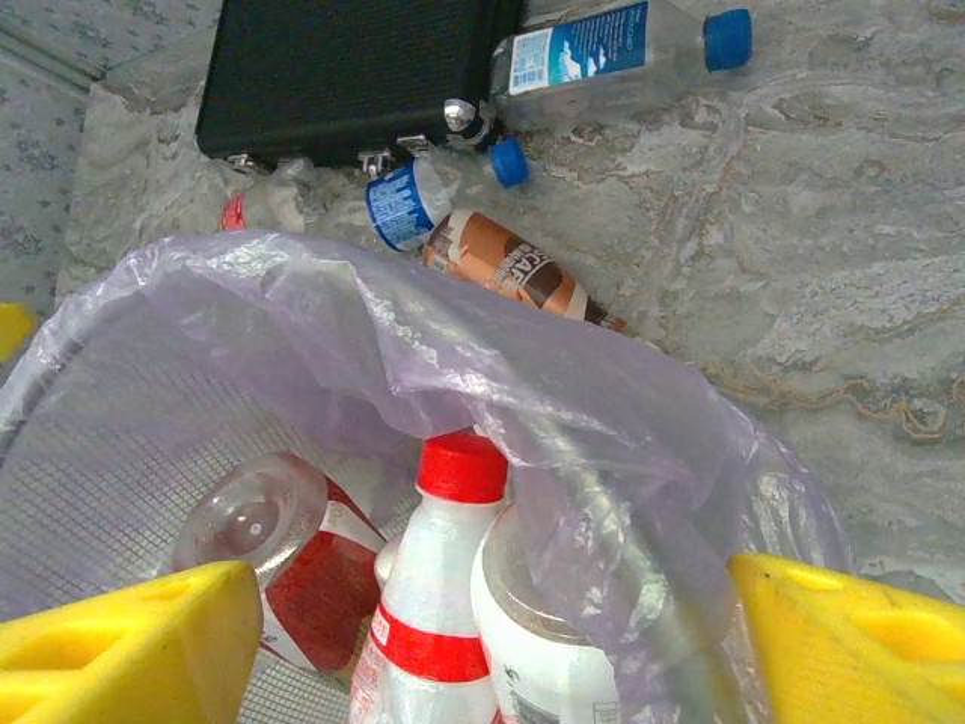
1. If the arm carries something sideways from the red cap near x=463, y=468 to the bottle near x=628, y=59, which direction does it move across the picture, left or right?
Right.
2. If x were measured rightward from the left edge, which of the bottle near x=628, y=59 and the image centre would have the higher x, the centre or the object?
The object.
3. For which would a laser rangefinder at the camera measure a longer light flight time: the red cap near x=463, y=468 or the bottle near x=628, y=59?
The bottle.
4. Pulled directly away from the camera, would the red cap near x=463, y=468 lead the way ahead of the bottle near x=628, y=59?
No.
